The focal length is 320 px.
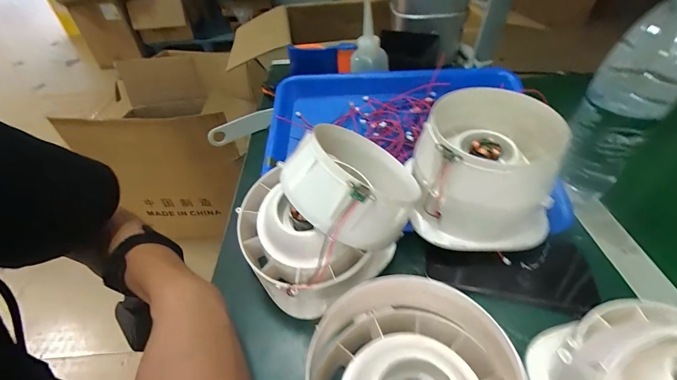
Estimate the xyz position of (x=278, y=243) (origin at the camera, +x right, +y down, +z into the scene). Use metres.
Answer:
(-0.051, 0.046, 0.272)

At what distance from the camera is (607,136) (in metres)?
0.30

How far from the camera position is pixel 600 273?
1.031ft

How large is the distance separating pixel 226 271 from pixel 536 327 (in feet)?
0.96

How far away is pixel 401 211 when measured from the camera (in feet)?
0.86

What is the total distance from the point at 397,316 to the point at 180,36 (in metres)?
2.63

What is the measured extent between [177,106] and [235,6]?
156.1 centimetres

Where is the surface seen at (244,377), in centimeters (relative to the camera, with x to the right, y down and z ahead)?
(-6.7, 13.5, 23.0)

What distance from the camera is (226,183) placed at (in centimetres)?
108.7

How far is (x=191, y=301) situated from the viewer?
0.741ft

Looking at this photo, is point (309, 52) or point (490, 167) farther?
point (309, 52)

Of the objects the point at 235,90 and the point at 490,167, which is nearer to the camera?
the point at 490,167

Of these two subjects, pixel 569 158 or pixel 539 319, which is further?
pixel 569 158

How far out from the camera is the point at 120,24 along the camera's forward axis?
2.25 metres

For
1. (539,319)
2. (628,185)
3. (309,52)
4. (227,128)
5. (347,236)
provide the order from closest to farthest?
1. (347,236)
2. (539,319)
3. (227,128)
4. (309,52)
5. (628,185)

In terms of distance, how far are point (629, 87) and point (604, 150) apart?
5.9 centimetres

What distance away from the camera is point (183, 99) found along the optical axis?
129.9 centimetres

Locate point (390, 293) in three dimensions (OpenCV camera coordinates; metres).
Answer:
(0.037, 0.073, 0.225)

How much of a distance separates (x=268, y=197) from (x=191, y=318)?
0.12 metres

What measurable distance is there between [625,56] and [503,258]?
205mm

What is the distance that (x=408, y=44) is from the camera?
0.54 meters

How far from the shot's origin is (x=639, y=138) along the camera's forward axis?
303 mm

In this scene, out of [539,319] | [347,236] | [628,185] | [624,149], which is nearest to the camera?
[347,236]
